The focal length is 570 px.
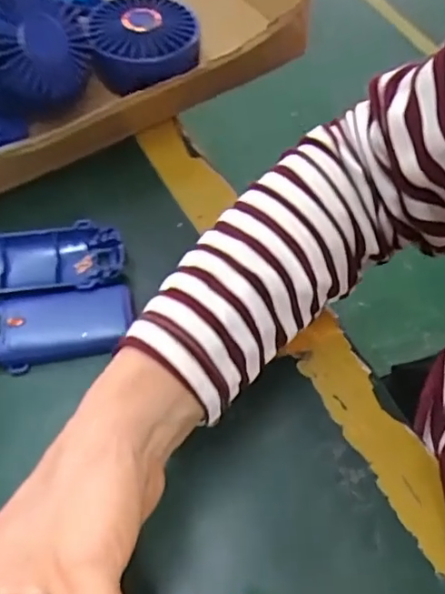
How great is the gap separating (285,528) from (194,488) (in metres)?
0.056

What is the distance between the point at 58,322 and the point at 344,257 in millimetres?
178

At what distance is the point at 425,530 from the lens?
0.966 feet

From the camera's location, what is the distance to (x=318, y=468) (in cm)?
32.4

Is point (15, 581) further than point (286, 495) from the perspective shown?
No

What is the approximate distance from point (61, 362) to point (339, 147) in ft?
0.672

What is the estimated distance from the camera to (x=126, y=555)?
0.671ft

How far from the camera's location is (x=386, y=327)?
118.7 centimetres

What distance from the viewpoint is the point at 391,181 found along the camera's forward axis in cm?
28.7

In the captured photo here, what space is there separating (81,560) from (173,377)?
83 mm

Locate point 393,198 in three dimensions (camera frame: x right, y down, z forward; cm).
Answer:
(8.9, -5.0, 29.6)

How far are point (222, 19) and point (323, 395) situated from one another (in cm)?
43.7

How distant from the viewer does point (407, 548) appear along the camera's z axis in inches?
11.60

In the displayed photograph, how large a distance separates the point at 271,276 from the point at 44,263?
0.170m

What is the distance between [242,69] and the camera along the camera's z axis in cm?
46.7

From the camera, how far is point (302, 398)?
34.1 cm

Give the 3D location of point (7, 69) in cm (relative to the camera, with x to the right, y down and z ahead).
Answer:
(-14.9, -15.7, 42.2)

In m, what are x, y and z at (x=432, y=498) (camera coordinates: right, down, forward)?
(0.115, 0.110, 0.301)

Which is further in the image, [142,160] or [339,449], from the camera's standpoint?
[142,160]

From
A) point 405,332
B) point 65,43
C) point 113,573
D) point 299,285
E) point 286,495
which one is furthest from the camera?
point 405,332

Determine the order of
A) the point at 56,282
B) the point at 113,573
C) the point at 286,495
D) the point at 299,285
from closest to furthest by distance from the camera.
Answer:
the point at 113,573 < the point at 299,285 < the point at 286,495 < the point at 56,282

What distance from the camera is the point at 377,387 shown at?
1.125 feet

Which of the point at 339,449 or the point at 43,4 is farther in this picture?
the point at 43,4
